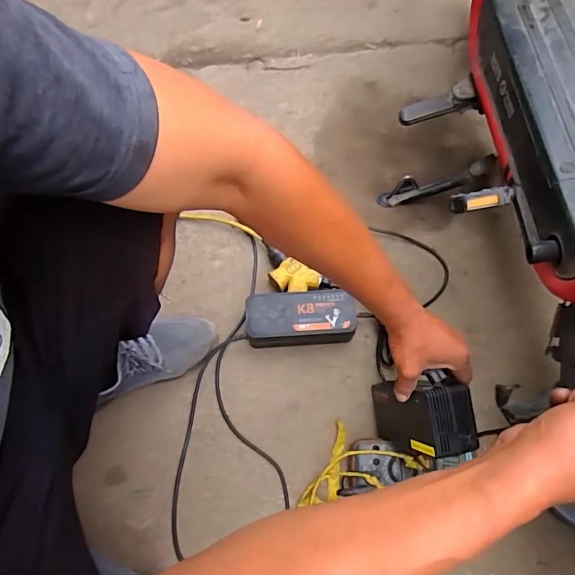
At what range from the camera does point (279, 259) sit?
752 mm

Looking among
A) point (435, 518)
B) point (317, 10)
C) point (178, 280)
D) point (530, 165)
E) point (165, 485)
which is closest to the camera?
point (435, 518)

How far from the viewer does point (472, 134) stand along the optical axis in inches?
33.61

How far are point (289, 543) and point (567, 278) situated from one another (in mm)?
431

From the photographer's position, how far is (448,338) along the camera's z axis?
18.56 inches

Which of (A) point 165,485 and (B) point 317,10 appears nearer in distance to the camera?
(A) point 165,485

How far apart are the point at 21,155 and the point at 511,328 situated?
2.359 ft

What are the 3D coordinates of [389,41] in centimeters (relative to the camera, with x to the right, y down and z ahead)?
(22.9, -54.5, 99.7)

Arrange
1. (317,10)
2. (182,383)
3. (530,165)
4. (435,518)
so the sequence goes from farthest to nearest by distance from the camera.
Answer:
1. (317,10)
2. (182,383)
3. (530,165)
4. (435,518)

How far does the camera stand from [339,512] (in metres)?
0.288

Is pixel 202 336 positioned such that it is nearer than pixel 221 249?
Yes

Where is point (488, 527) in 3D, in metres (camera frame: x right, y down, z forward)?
(0.124, 0.148, 0.250)

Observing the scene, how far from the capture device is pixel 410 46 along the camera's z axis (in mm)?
992

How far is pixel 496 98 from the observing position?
63.5 cm

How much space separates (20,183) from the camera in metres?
0.249

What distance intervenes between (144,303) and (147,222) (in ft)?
0.277

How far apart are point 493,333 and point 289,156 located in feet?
1.760

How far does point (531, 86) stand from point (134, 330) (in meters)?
0.571

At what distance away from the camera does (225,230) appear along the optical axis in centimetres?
80.2

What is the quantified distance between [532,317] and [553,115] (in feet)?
1.092

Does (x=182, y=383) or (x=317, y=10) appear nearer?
(x=182, y=383)

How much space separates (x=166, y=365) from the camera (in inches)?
25.58

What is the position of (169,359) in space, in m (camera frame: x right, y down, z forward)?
(-0.181, 0.113, 0.657)
